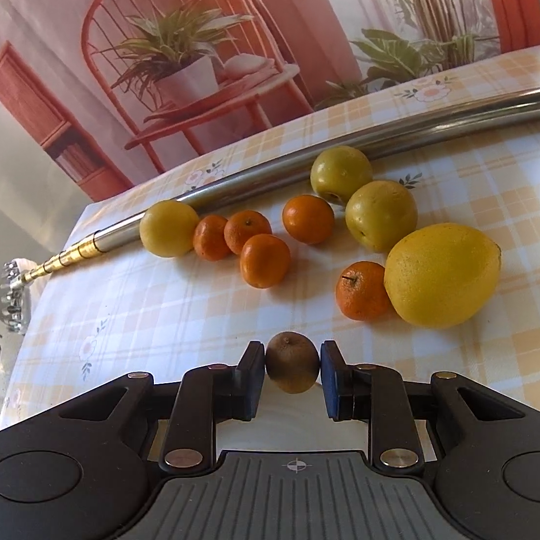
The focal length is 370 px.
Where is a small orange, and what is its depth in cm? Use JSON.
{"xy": [307, 217], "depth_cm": 26.2}
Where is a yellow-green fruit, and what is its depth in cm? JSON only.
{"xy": [444, 268], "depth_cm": 16.4}
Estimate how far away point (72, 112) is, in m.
0.728
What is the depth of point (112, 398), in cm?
7.8
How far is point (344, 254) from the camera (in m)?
0.260
